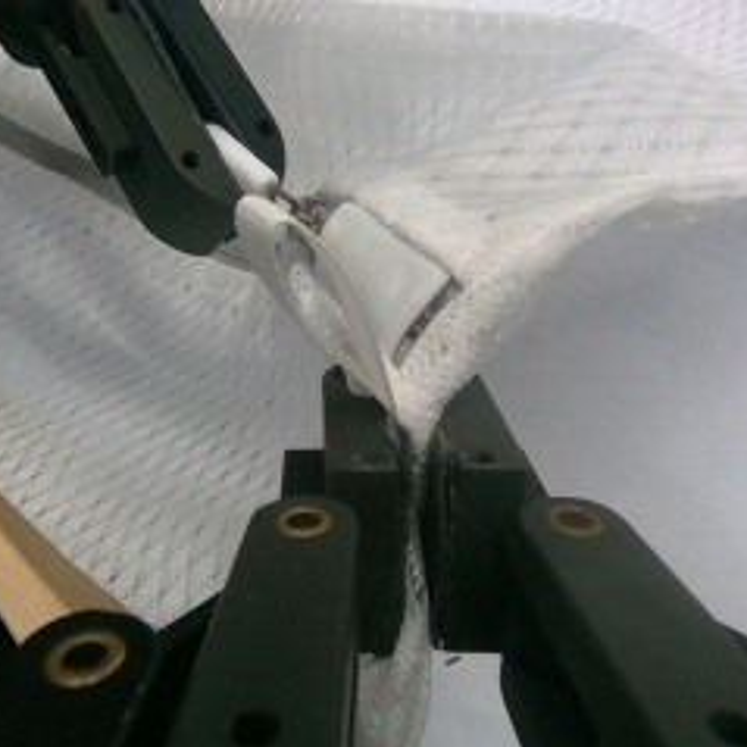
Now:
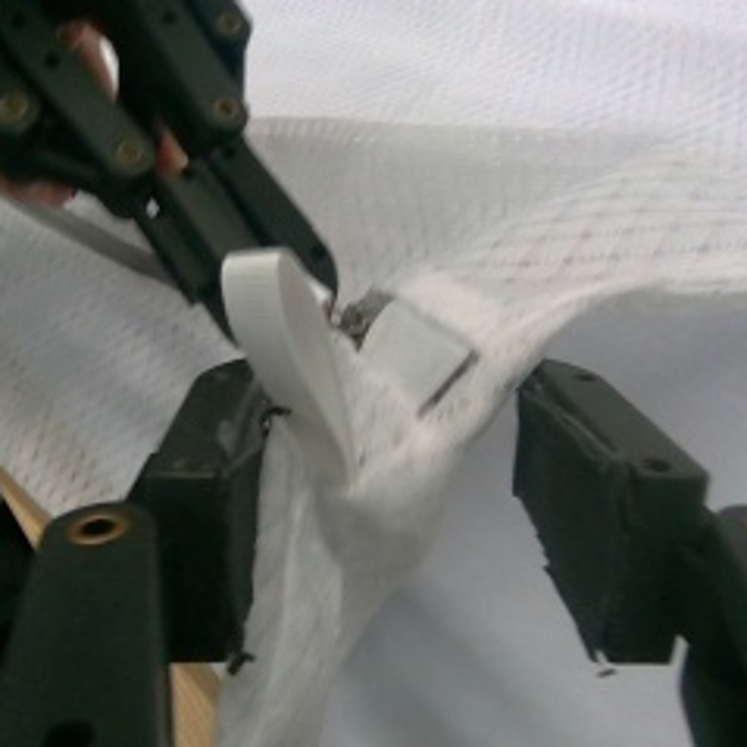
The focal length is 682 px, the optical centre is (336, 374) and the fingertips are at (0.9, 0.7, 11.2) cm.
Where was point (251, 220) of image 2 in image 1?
[191, 82]
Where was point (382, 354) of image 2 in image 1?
[344, 267]
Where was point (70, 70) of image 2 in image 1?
out of view
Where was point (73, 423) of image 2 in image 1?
out of view
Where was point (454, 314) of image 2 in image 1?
[428, 226]
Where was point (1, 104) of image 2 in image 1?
out of view
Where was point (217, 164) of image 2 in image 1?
[150, 1]
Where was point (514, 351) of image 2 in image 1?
[505, 282]
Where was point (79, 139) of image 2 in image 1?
out of view
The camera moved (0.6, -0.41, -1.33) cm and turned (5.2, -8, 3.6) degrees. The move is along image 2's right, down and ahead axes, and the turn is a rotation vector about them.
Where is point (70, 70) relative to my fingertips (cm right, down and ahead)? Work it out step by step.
Match in image 1: out of view, so can't triangulate
Depth by eye ≈ 13.8 cm
Right of the camera = (x − centre x) × depth ÷ focal length = (70 − 336) × 13.8 ÷ 682 = -5.4 cm
Down from the camera = (y − centre y) × depth ÷ focal length = (70 − 374) × 13.8 ÷ 682 = -6.2 cm
From the fingertips = (right, down, depth) − fingertips = (-5.4, -6.2, 13.8) − (0.9, 0.7, 11.2) = (-6.3, -6.9, 2.6) cm
Is that point where the fingertips would close? no
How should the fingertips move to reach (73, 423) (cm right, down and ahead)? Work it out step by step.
Match in image 1: out of view, so can't triangulate
Depth by eye ≈ 22.8 cm
Right of the camera = (x − centre x) × depth ÷ focal length = (73 − 336) × 22.8 ÷ 682 = -8.8 cm
Down from the camera = (y − centre y) × depth ÷ focal length = (423 − 374) × 22.8 ÷ 682 = 1.6 cm
From the fingertips = (right, down, depth) − fingertips = (-8.8, 1.6, 22.8) − (0.9, 0.7, 11.2) = (-9.7, 0.9, 11.6) cm
Is that point where the fingertips would close? no
